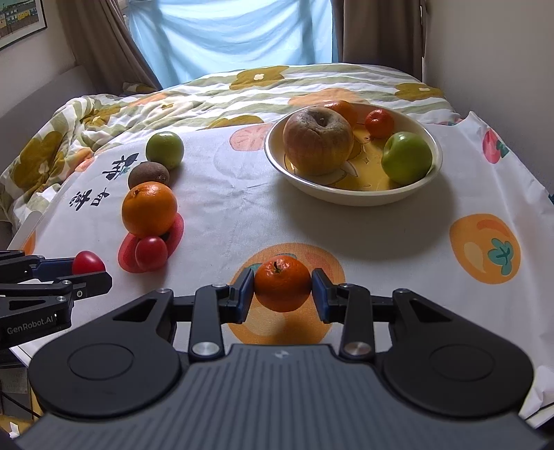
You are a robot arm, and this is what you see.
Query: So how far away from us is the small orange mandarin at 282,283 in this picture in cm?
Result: 12.9 cm.
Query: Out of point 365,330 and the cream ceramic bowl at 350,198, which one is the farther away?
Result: The cream ceramic bowl at 350,198.
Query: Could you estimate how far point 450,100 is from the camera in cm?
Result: 97.1 cm.
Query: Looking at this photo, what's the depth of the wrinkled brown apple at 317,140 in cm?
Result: 22.8 cm.
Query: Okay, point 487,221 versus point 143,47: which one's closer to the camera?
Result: Point 487,221.
